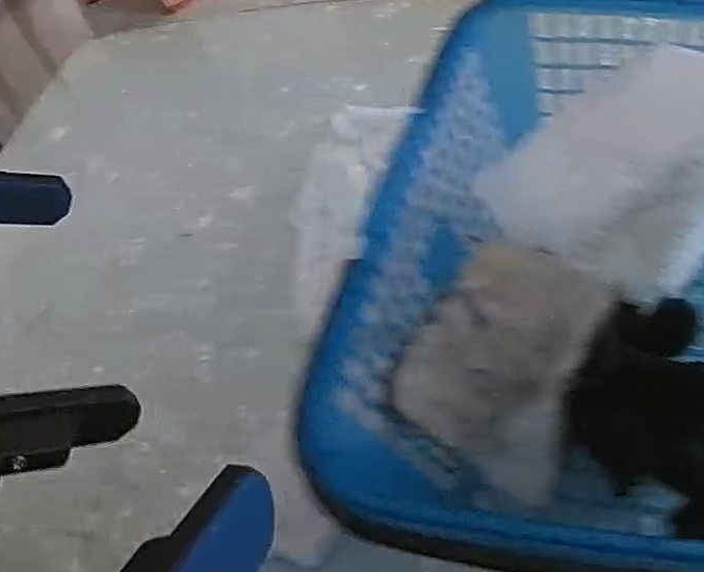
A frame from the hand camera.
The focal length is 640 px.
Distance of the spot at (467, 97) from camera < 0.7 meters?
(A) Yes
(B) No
(A)
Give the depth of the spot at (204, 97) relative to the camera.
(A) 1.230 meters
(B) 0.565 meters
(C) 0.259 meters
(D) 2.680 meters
(B)
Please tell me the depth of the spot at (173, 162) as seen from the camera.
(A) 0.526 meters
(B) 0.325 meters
(A)
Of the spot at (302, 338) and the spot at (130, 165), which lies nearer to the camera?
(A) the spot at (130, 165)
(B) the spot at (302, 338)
(B)
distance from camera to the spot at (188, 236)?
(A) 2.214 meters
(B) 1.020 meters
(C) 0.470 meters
(C)
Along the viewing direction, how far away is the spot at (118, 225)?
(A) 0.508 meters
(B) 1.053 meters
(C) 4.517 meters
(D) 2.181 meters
(A)
